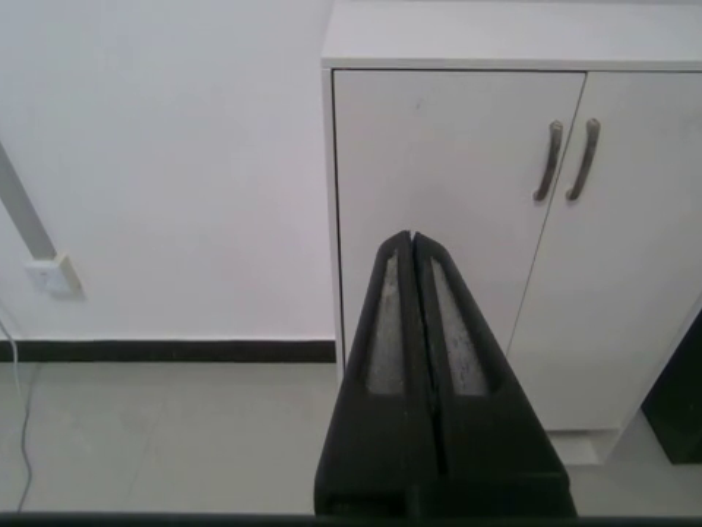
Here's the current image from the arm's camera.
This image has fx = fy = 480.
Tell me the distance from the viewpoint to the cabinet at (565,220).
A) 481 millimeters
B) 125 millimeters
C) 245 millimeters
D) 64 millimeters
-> A
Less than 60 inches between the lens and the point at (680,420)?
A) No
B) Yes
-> B
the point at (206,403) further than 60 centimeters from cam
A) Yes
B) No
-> A
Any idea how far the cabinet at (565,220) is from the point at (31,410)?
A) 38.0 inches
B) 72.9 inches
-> A
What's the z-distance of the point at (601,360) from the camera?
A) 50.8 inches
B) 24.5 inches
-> B
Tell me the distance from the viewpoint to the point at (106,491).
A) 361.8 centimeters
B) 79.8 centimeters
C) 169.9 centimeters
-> B
